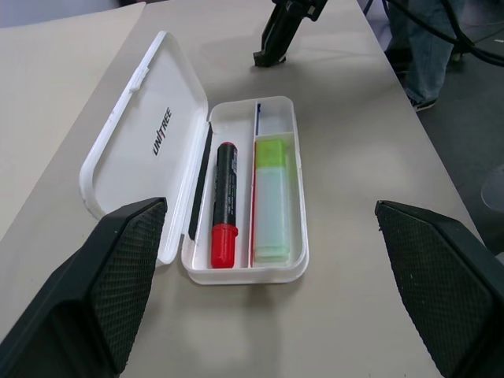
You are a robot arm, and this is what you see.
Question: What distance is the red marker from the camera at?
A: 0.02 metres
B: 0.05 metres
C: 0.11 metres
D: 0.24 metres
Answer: D

